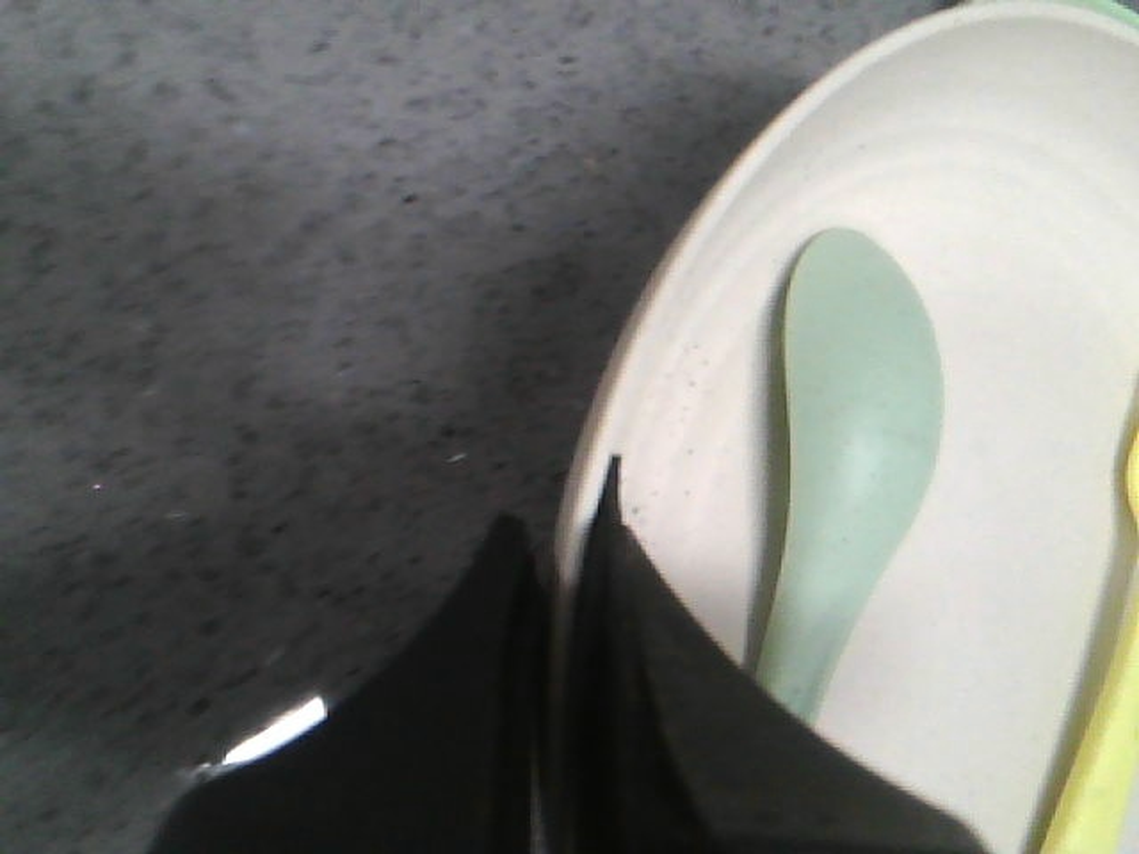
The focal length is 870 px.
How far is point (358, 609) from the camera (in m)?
0.17
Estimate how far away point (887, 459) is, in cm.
17.7
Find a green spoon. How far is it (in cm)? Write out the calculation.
Location: (855, 447)
Edges: (834, 670), (871, 241)
Size in the image = √((871 − 834)² + (670 − 241)²) = 431 px
Real size ≈ 8.6 cm
Depth = focal length × real size / size in the image = 870 × 8.6 / 431 = 17.4 cm
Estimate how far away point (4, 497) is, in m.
0.15
